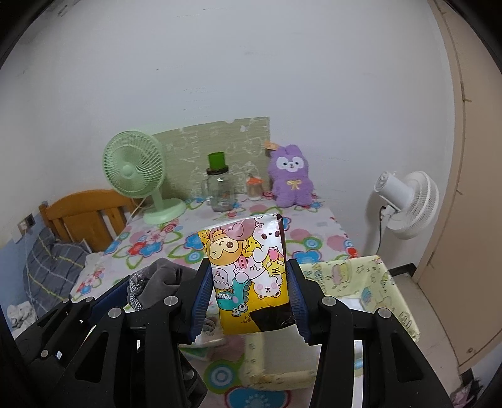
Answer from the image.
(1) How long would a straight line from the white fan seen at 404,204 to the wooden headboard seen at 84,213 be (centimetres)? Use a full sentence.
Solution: The distance of the white fan seen at 404,204 from the wooden headboard seen at 84,213 is about 147.1 cm.
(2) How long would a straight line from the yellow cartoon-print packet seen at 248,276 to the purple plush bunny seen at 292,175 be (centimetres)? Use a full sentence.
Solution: The distance of the yellow cartoon-print packet seen at 248,276 from the purple plush bunny seen at 292,175 is about 52.8 cm.
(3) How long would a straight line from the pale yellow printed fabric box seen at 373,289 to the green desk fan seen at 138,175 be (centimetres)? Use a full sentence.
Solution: The distance of the pale yellow printed fabric box seen at 373,289 from the green desk fan seen at 138,175 is about 60.4 cm.
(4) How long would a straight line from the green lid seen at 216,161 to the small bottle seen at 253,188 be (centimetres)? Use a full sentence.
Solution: The distance of the green lid seen at 216,161 from the small bottle seen at 253,188 is about 16.3 cm.
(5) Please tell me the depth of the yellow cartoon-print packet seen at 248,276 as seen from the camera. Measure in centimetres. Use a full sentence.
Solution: The yellow cartoon-print packet seen at 248,276 lies at roughly 10.8 cm from the camera.
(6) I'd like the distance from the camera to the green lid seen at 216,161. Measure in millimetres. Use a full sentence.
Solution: Relative to the camera, the green lid seen at 216,161 sits at a depth of 564 mm.
